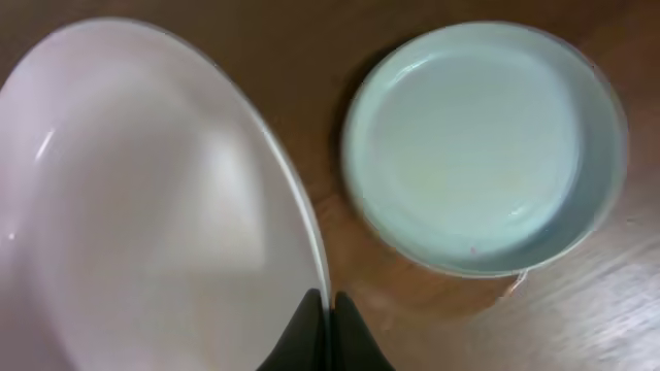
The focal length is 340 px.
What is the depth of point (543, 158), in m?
0.253
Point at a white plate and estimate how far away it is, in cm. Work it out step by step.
Position in the image: (485, 104)
Opposite edges: (344, 149), (624, 149)
Apparent size = 624 − 344 = 280 px
Actual size ≈ 20.6 cm
Distance = focal length × actual size / apparent size = 340 × 20.6 / 280 = 25.0 cm
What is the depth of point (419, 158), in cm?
26.8
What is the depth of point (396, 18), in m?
0.291
